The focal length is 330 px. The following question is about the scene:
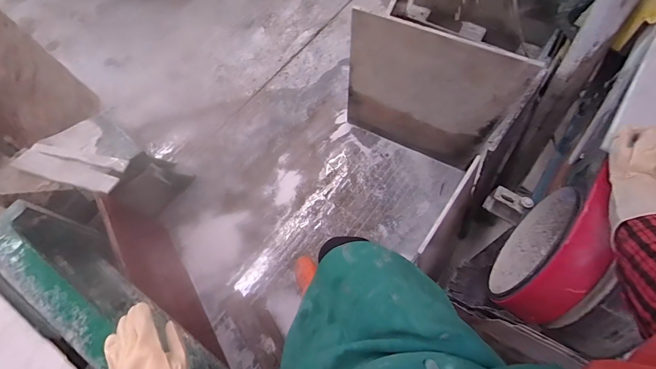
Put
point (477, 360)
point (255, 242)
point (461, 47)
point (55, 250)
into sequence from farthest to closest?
point (255, 242) > point (461, 47) > point (55, 250) > point (477, 360)

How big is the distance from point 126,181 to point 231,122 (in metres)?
0.592

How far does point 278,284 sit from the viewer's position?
125.4 cm

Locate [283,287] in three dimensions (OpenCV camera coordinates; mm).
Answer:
(-168, 390, 1247)

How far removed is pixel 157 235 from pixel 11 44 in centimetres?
85.9

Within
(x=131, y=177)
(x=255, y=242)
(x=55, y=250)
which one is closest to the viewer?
(x=55, y=250)

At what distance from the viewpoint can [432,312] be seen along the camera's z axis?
551 mm

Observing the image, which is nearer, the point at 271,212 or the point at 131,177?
the point at 131,177

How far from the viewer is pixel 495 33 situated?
59.48 inches

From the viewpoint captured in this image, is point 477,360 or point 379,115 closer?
point 477,360

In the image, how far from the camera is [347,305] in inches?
23.60

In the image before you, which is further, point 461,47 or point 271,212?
point 271,212

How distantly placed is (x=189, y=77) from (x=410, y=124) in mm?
1114

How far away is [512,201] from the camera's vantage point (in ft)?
2.867

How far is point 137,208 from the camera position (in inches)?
42.14

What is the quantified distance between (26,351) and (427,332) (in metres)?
0.600

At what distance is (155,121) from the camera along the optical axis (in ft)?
5.183

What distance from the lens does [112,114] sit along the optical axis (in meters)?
1.609

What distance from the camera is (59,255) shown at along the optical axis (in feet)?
2.331

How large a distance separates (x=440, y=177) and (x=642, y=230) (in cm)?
102.7

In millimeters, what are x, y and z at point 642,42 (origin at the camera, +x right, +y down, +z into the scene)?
(667, -301, 701)

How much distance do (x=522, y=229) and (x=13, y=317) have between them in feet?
3.284

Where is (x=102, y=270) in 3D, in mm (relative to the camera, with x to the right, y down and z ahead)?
(-531, 203, 777)
